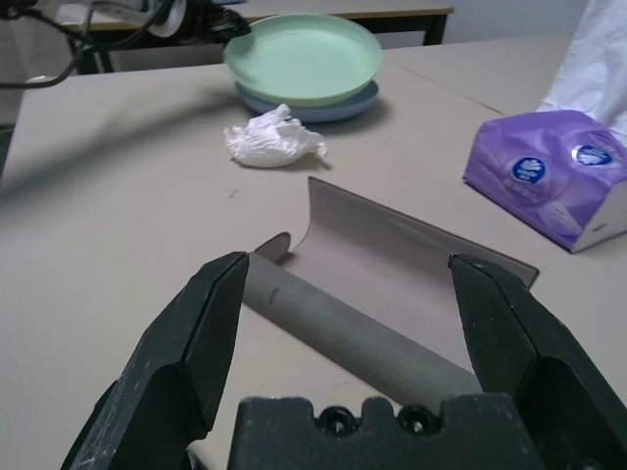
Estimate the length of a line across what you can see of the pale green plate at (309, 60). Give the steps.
True size ~ 19.0 cm
Endpoints: (224, 60), (381, 60)
Size in pixels = 381 - 224 = 157 px
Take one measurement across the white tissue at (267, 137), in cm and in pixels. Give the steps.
True size ~ 8.3 cm
Endpoints: (226, 143), (310, 131)
Size in pixels = sqrt((310 - 226)**2 + (143 - 131)**2) = 85 px
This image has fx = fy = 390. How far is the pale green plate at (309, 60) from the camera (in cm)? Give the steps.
Distance = focal length * true size / size in pixels = 390 * 19.0 / 157 = 47.2 cm
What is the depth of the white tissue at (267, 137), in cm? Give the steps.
Distance = focal length * true size / size in pixels = 390 * 8.3 / 85 = 38.1 cm
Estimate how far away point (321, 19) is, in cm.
52.1
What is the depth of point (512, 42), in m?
0.92
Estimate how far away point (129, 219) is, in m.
0.30
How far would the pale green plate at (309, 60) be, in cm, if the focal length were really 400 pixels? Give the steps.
Distance = focal length * true size / size in pixels = 400 * 19.0 / 157 = 48.4 cm
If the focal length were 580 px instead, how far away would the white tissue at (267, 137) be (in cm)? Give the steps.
Distance = focal length * true size / size in pixels = 580 * 8.3 / 85 = 56.6 cm
